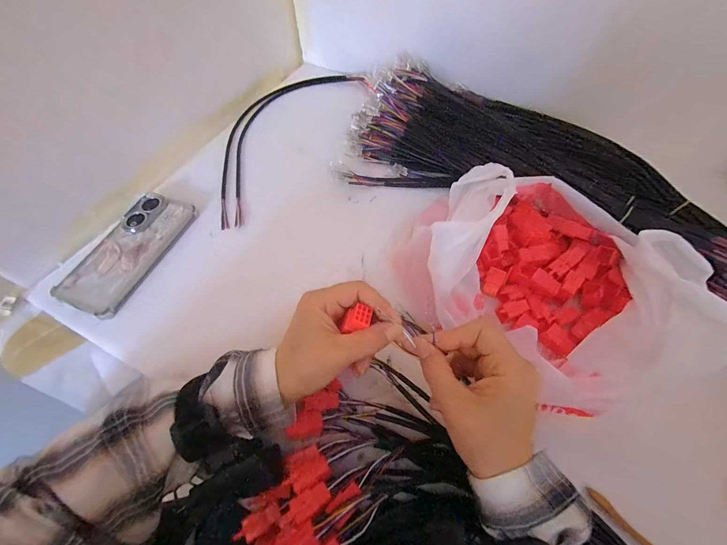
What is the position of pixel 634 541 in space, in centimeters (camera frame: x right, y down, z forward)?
(21.5, 21.4, 25.9)

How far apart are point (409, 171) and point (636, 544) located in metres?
0.439

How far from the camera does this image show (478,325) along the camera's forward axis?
0.756ft

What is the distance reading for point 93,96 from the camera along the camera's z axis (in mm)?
341

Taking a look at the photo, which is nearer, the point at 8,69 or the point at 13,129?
the point at 8,69

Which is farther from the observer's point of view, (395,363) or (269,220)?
(269,220)

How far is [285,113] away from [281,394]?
0.448 m

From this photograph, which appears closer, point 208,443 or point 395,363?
point 208,443

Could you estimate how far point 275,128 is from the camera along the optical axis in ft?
1.653

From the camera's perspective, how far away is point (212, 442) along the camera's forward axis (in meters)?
0.251

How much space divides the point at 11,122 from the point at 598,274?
1.867 feet

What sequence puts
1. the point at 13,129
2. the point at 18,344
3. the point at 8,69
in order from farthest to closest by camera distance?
the point at 18,344 → the point at 13,129 → the point at 8,69

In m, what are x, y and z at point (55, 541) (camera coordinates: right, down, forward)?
(-0.213, 0.186, 0.226)

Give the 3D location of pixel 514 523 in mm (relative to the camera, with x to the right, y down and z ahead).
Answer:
(93, 155, 201)

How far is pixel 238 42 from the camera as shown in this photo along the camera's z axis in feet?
1.661

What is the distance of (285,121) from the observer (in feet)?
1.672

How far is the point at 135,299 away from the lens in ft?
1.179

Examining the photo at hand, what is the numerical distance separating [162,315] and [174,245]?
0.090 meters

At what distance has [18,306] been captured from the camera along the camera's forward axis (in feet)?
1.163

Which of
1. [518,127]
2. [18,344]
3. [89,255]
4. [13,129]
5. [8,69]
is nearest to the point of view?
[8,69]

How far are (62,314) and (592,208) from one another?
23.14 inches

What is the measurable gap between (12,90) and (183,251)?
18.9cm

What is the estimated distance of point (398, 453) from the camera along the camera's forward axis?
275mm
